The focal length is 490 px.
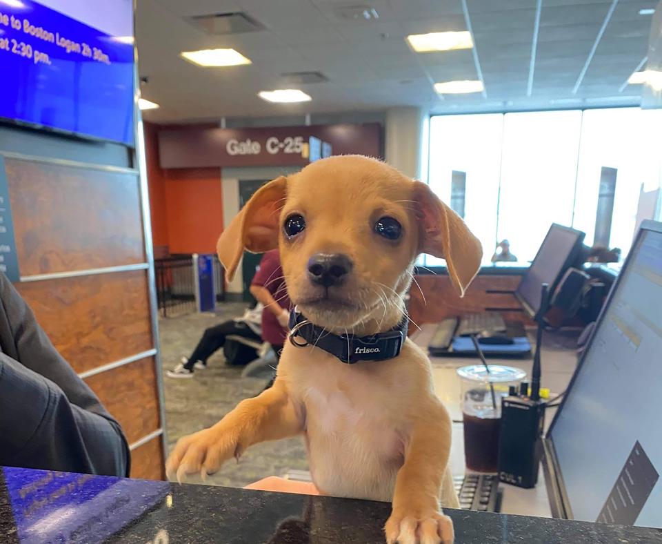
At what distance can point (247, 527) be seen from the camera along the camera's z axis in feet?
1.31

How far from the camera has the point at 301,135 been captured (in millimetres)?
8602

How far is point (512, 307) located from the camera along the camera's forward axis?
8.25ft

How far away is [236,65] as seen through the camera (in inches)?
222

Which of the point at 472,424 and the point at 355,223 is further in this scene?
the point at 472,424

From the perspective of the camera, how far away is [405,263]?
709 millimetres

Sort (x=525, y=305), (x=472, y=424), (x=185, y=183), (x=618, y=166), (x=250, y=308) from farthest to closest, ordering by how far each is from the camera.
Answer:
1. (x=185, y=183)
2. (x=618, y=166)
3. (x=250, y=308)
4. (x=525, y=305)
5. (x=472, y=424)

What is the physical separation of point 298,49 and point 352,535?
5360 mm

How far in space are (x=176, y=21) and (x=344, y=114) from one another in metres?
4.71

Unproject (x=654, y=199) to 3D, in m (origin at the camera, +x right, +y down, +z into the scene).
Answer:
(1.00, -0.23, 1.52)

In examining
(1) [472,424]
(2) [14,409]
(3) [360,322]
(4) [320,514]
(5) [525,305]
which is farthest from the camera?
(5) [525,305]

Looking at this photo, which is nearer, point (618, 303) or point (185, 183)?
point (618, 303)

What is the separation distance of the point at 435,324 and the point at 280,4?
2.96 metres

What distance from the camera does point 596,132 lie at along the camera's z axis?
26.6 ft

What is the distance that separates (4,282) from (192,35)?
4313mm

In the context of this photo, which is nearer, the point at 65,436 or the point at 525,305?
the point at 65,436

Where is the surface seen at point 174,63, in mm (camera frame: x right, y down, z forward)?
(-1762, -2346, 5543)

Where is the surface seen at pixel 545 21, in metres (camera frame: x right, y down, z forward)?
(1.88, -2.19, 4.31)

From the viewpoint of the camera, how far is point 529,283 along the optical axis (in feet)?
7.30

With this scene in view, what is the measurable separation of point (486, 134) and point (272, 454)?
7.27 meters

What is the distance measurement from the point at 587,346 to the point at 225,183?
886 centimetres

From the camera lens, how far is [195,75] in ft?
19.7

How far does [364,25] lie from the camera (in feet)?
14.6
